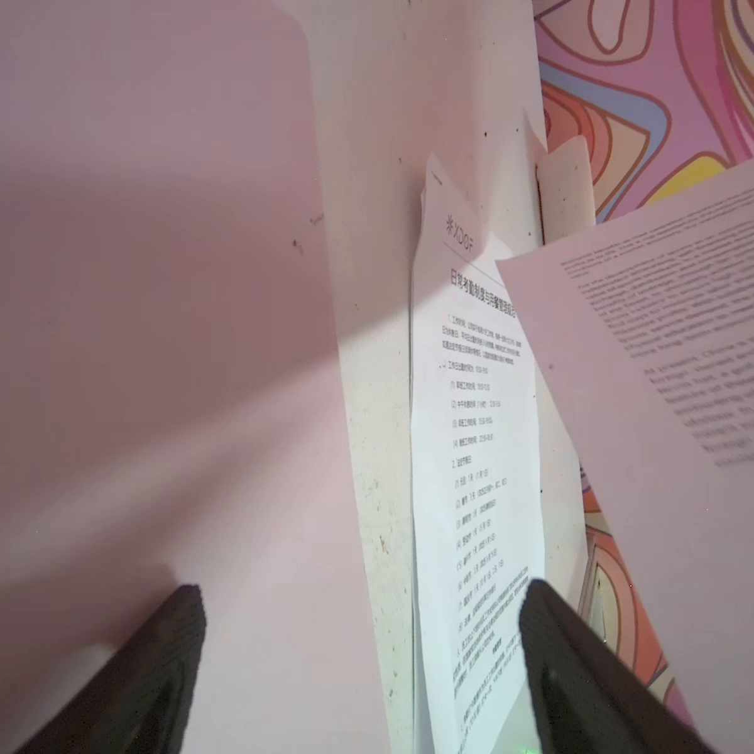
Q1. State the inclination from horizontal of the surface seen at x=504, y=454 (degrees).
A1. about 0 degrees

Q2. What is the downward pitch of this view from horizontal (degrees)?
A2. about 33 degrees

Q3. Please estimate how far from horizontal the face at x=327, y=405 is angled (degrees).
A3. about 0 degrees

